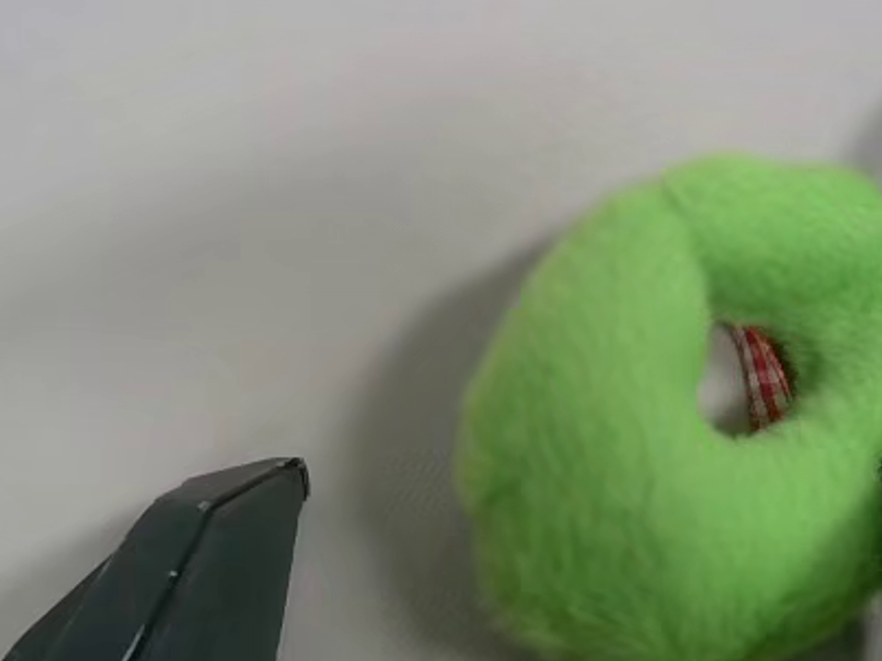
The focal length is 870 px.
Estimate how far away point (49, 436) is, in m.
0.11
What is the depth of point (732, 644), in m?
0.09
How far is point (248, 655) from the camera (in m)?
0.08
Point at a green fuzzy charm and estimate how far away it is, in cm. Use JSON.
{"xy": [664, 554], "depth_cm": 8.3}
